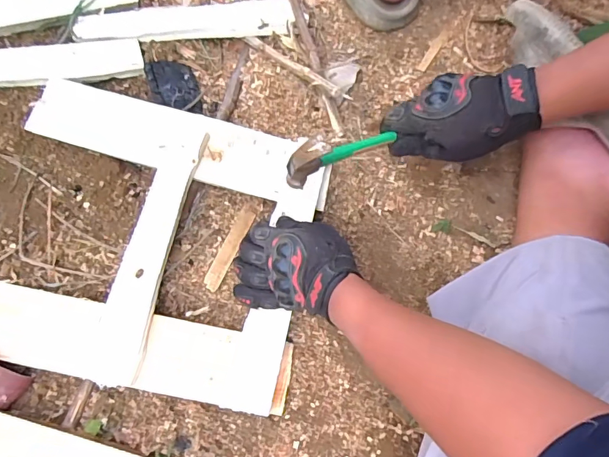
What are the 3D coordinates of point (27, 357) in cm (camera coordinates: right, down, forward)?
(-33.1, 15.4, 51.3)

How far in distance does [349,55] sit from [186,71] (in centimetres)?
24.2

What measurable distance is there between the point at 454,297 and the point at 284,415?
0.248 metres

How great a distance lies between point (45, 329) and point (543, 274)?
1.842 feet

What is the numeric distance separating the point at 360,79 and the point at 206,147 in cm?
24.3

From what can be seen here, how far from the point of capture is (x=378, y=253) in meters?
0.562

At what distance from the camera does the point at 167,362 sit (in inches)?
20.48

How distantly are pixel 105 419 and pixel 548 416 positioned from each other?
49.0 cm

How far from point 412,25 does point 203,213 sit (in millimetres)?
410

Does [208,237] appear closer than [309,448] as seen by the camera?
No

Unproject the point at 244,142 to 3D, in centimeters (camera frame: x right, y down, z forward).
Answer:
(-8.1, -11.6, 58.2)

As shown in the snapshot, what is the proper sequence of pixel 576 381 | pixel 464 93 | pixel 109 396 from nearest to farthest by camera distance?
pixel 576 381 < pixel 464 93 < pixel 109 396

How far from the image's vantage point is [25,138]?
0.584 meters

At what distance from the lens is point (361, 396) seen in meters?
0.513

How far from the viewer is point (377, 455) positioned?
49.1 centimetres

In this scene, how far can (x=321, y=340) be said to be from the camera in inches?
21.22

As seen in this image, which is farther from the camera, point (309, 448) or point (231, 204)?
point (231, 204)

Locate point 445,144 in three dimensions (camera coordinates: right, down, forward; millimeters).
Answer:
(148, -88, 451)

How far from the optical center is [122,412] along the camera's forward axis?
53.6 cm

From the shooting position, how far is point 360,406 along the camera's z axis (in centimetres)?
51.0

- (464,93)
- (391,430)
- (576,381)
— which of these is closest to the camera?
(576,381)

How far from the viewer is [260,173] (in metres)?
0.572

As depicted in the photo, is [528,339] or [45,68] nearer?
[528,339]
